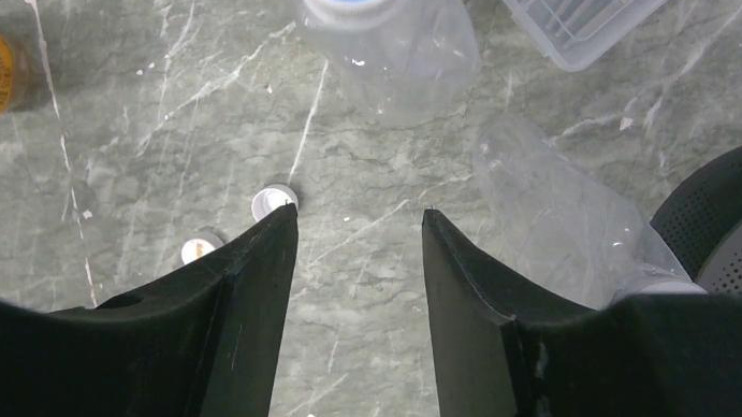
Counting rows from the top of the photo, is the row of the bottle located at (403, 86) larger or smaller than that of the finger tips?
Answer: smaller
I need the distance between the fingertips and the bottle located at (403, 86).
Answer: about 18.1 cm
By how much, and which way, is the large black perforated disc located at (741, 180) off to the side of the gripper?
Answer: 22.6 cm right
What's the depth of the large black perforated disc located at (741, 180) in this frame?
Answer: about 27.7 cm
